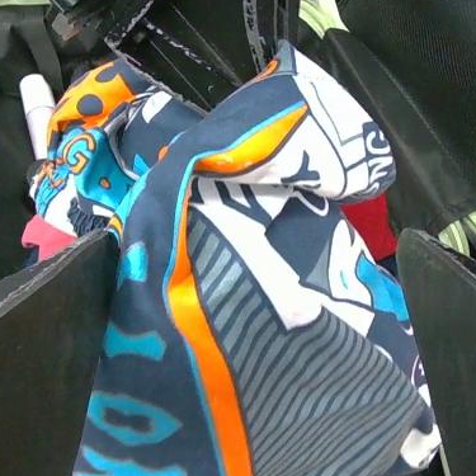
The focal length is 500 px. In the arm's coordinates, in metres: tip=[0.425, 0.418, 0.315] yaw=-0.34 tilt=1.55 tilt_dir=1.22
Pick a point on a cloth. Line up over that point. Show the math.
Cloth: pixel (260, 358)
Where the gripper would land: (255, 244)
Gap right in the picture ≈ 0.006 m
Gap up in the picture ≈ -0.028 m
Picture right, in the arm's axes = (cos(yaw), sin(yaw)) = (cos(-0.34), sin(-0.34)) = (0.943, -0.333)
Picture up, in the arm's axes = (-sin(yaw), cos(yaw)) = (0.333, 0.943)
Move = gap right × picture right + gap up × picture up = 0.006 × (0.943, -0.333) + (-0.028) × (0.333, 0.943) = (-0.004, -0.028) m
Goal = tip + move = (0.425, 0.418) + (-0.004, -0.028) = (0.421, 0.390) m
Length of the move = √((-0.004)² + (-0.028)²) = 0.028 m
Lined up before moving (within 0.02 m)? 0.028 ≥ 0.02, so no
